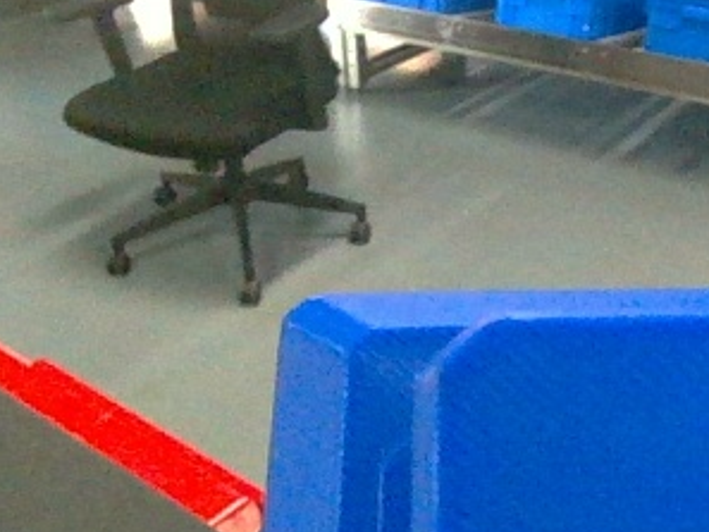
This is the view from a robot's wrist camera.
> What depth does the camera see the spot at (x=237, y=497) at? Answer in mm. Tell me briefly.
573 millimetres from the camera.
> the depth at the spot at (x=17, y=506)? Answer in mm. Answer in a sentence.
I'd say 578 millimetres.
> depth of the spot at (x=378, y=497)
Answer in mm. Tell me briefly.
Somewhere near 67 millimetres.
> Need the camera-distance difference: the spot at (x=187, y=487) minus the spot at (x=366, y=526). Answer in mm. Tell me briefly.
by 517 millimetres
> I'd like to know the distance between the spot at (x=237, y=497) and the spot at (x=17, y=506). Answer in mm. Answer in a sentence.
I get 125 millimetres.
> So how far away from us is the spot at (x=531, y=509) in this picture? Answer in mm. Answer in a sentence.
It's about 63 millimetres away.
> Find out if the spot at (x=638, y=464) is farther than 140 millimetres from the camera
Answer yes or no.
No
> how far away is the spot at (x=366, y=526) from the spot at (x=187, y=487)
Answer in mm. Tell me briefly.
Somewhere around 538 millimetres.
